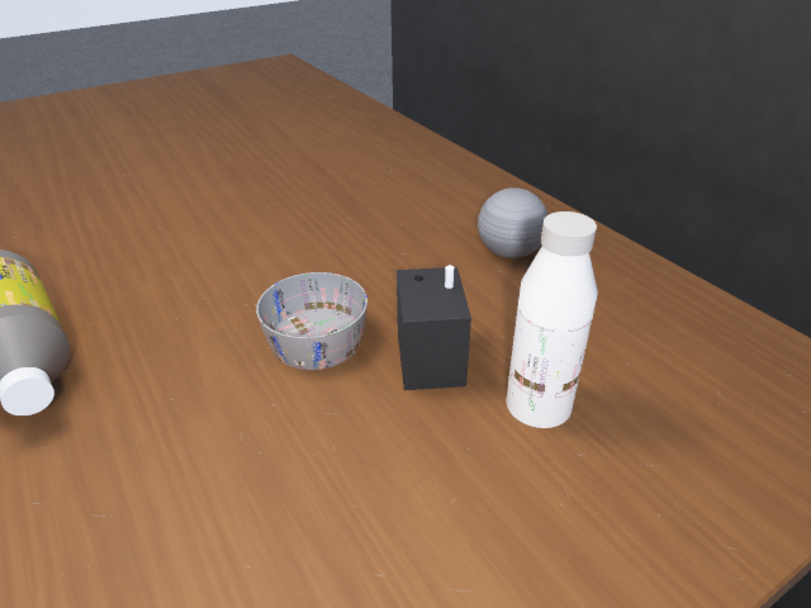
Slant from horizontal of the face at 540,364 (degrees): 90
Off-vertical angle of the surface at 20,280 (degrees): 49
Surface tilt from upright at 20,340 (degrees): 50
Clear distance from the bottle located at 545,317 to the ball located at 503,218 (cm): 14.7
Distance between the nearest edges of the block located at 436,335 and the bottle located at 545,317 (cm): 3.1
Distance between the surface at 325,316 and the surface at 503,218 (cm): 18.3
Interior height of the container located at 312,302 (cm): 3.3
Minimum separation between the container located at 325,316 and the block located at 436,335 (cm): 2.3
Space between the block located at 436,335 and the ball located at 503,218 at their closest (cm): 10.4
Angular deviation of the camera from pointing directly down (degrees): 53
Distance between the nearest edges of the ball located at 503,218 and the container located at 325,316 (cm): 14.2
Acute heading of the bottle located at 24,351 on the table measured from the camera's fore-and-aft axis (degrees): 36
